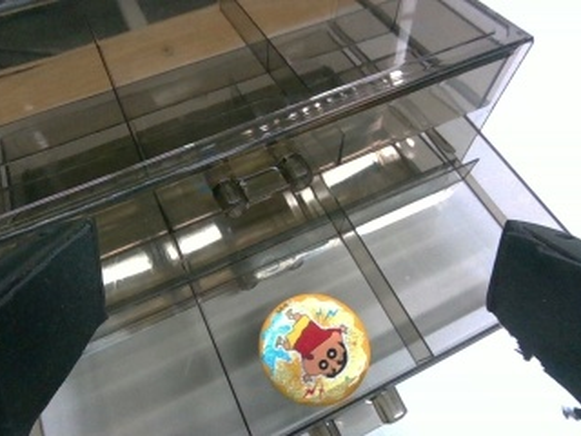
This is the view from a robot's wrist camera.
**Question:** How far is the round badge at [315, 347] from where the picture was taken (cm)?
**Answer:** 15.6 cm.

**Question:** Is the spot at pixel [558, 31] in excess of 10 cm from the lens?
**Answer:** Yes.

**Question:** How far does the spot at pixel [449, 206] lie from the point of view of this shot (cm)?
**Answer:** 24.0 cm.

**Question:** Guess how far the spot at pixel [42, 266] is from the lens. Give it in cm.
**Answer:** 6.4 cm.

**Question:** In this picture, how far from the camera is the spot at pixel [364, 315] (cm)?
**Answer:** 20.3 cm.

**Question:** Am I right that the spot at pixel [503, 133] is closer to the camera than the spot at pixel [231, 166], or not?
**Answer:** No.

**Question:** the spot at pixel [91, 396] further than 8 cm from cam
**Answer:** Yes.

